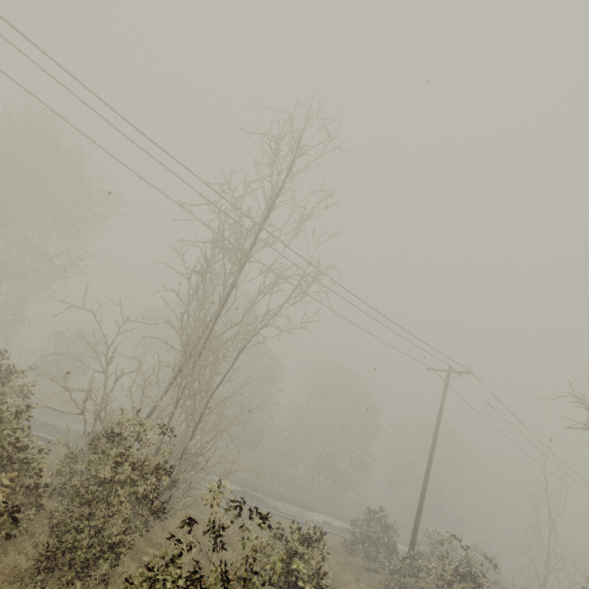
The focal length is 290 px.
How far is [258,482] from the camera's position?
85.1 ft

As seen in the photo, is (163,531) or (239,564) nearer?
(239,564)

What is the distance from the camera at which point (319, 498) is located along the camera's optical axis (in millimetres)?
32625

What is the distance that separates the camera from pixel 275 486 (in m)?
29.2

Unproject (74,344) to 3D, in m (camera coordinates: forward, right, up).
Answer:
(27.72, -20.75, -4.72)

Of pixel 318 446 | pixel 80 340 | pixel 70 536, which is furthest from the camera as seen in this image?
pixel 318 446

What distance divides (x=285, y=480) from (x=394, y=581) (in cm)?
2167

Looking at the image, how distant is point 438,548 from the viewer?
18938 mm

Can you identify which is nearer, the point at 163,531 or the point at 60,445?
the point at 163,531

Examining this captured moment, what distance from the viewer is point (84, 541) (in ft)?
18.7

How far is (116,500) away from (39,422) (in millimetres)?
13349

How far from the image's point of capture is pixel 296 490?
3020 cm

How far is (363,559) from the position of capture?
1742cm

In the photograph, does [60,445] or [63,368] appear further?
[63,368]

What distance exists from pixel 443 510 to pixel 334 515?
2495 centimetres

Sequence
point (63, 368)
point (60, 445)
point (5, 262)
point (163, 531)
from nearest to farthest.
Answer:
point (163, 531), point (60, 445), point (5, 262), point (63, 368)

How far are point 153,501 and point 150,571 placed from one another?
3.63 m

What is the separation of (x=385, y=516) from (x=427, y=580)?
8102 mm
